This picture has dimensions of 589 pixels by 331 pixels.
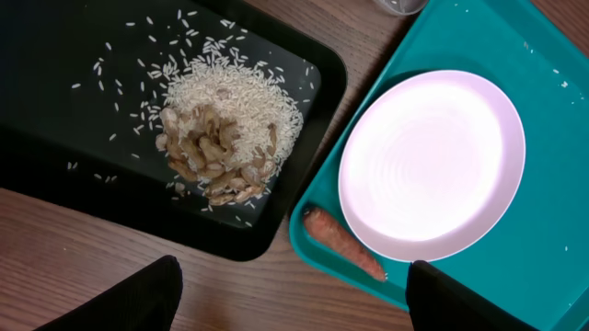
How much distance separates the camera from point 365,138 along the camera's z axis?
0.874 feet

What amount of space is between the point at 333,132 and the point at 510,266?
0.901 ft

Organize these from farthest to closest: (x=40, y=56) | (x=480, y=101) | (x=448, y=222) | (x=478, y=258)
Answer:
(x=478, y=258)
(x=448, y=222)
(x=480, y=101)
(x=40, y=56)

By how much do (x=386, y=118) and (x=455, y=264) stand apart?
0.196 m

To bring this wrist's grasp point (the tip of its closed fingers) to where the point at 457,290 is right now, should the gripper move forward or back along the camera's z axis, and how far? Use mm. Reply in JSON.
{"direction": "back", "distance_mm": 24}

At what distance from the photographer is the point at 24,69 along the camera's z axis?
0.730 feet

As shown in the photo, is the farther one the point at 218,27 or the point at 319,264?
the point at 319,264

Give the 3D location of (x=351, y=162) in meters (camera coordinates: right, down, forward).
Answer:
(0.050, -0.004, 0.268)

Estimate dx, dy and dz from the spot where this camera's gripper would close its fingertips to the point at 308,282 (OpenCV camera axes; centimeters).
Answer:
(1.5, 8.9, 22.1)

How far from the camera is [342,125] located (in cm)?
27.2

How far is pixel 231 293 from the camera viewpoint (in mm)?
306

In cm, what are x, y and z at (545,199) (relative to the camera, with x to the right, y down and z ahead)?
(27.9, 3.7, 32.9)

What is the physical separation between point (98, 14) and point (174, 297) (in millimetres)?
228

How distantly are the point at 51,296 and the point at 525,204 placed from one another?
19.38 inches

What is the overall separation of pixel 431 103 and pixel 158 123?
239 millimetres

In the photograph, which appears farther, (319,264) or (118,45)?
(319,264)

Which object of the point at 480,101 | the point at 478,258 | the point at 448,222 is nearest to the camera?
the point at 480,101

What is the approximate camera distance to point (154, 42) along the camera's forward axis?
22.9cm

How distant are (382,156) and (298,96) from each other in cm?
9.6

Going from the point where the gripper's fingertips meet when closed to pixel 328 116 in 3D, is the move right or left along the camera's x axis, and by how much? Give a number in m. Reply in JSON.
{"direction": "right", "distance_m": 0.027}

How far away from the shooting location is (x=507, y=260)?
0.346 metres

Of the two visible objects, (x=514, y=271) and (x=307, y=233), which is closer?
(x=307, y=233)

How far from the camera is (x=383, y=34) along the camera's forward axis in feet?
0.838

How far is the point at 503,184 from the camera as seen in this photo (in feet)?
0.981

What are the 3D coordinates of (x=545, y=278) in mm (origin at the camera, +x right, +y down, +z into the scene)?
(306, 137, 362)

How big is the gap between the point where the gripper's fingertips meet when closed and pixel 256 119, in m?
0.171

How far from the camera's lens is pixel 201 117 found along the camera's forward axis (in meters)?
0.239
